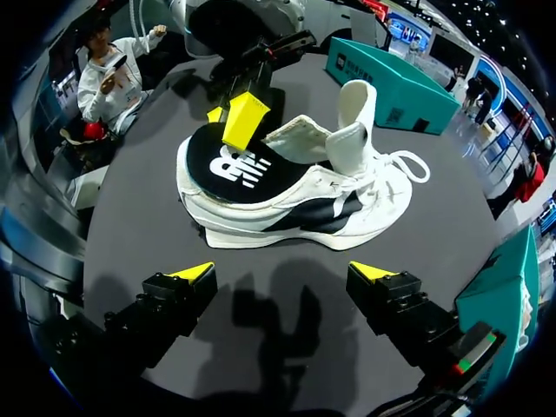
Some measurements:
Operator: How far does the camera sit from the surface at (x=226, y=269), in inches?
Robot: 7.8 inches
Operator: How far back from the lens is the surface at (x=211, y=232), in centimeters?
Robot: 19.1 centimeters
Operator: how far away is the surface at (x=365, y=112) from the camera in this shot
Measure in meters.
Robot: 0.096 meters
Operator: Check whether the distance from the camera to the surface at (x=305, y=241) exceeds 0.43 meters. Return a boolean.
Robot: False
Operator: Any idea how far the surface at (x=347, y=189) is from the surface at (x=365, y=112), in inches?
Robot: 2.9 inches
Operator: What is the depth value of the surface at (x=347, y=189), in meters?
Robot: 0.153 meters
